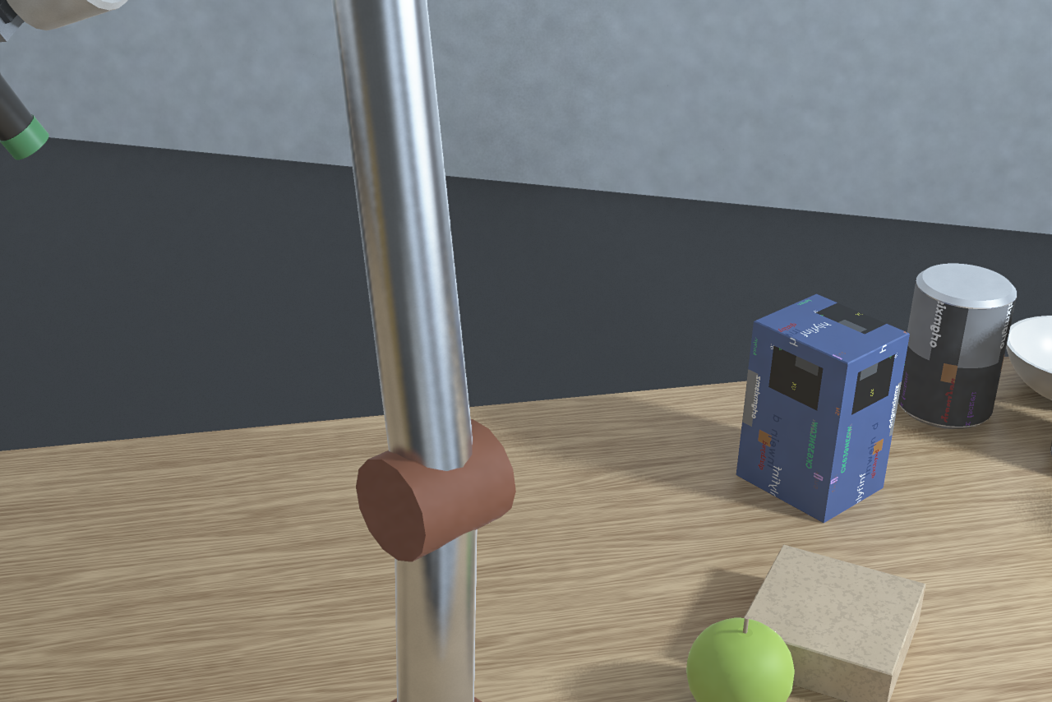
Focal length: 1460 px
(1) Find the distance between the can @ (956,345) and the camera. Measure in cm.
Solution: approx. 108.8 centimeters
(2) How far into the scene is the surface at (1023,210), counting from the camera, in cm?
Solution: approx. 364.0 centimeters
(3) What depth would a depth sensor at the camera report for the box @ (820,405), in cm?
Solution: approx. 97.5 centimeters
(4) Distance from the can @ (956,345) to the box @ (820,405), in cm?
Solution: approx. 17.2 centimeters
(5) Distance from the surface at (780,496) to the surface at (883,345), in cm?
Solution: approx. 13.4 centimeters
